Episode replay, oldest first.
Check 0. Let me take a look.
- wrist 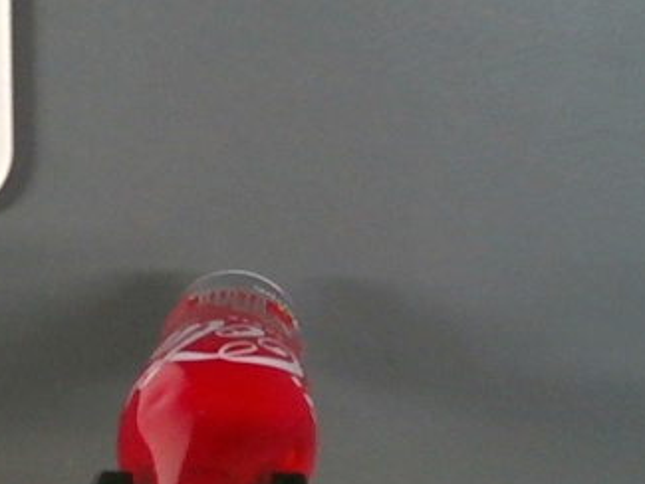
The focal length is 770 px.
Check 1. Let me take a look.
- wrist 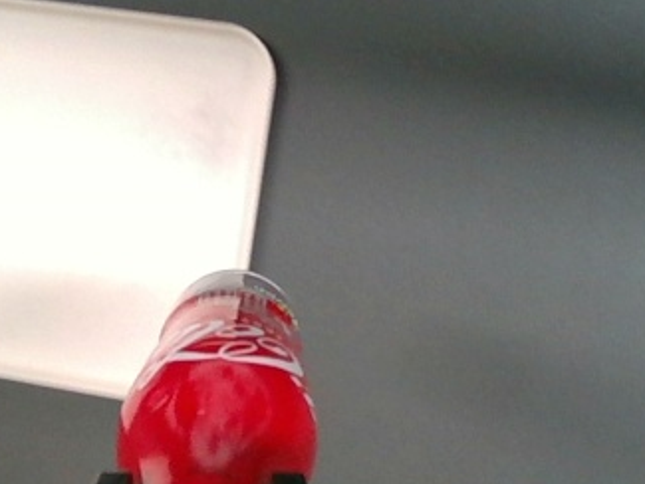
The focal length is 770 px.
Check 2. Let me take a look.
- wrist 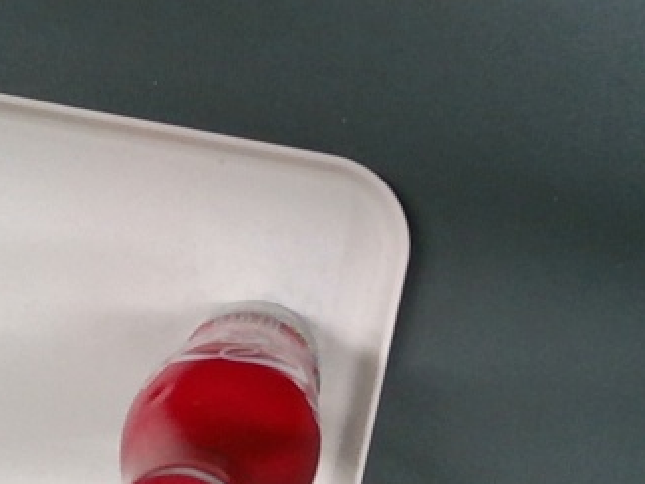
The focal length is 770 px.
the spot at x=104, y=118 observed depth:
30.2 cm
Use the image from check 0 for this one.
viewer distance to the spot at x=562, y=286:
40.4 cm
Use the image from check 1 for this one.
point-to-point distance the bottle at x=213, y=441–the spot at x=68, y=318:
41.2 cm
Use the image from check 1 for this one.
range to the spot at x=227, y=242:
53.2 cm
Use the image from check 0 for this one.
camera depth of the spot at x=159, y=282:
38.0 cm
